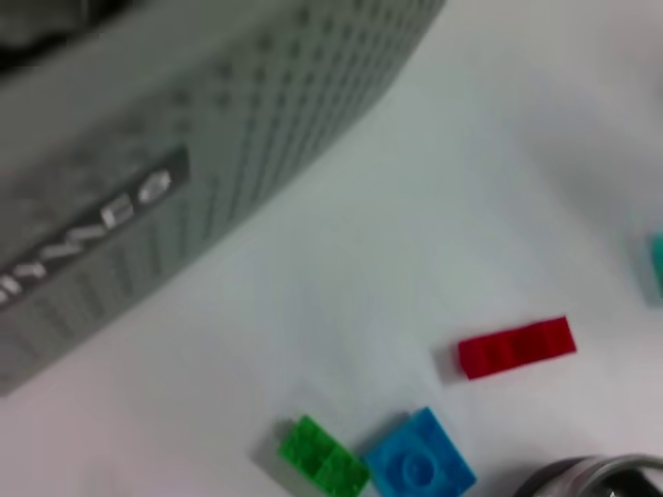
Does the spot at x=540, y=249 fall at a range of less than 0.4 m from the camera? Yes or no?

Yes.

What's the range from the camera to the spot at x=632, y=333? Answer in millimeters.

285

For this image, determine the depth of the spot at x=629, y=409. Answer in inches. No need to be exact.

11

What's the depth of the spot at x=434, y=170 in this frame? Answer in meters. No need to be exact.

0.29

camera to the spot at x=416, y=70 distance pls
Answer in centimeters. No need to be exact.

30

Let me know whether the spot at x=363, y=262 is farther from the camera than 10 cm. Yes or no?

Yes.

